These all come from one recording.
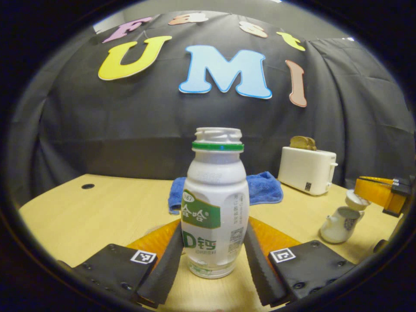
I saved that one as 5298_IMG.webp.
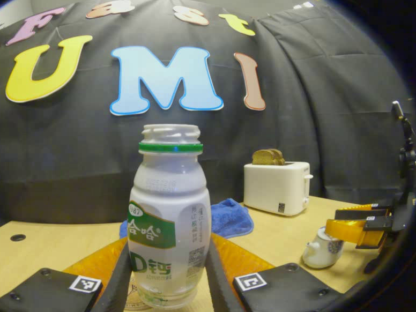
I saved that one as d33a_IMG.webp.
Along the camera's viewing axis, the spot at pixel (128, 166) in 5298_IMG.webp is 53.9 cm out.
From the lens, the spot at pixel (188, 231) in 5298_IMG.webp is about 10.0 cm away.
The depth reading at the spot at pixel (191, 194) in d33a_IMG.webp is 9.3 cm.
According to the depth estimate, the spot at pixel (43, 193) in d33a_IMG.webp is 34.3 cm from the camera.
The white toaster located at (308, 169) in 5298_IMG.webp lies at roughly 40.1 cm from the camera.
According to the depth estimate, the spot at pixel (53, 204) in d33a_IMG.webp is 35.7 cm from the camera.
